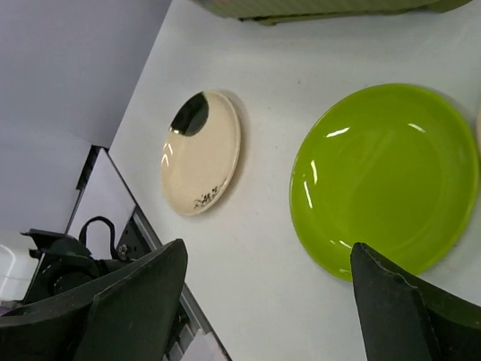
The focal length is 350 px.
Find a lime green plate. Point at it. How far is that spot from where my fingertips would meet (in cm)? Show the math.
Where the fingertips would meet: at (267, 251), depth ~ 14.9 cm
Lime green plate: at (384, 176), depth ~ 26.9 cm
Ahead = object depth - fingertip depth = 26.9 - 14.9 = 12.0 cm
Right of the fingertips ~ 8.5 cm
Down from the fingertips ~ -4.4 cm
Straight-line distance = sqrt(ahead**2 + right**2 + down**2) = sqrt(12.0**2 + 8.5**2 + (-4.4)**2) = 15.3 cm
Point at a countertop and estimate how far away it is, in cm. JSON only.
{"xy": [265, 81], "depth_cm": 38.2}
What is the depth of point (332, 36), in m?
0.329
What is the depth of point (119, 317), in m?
0.090
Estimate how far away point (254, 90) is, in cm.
39.1
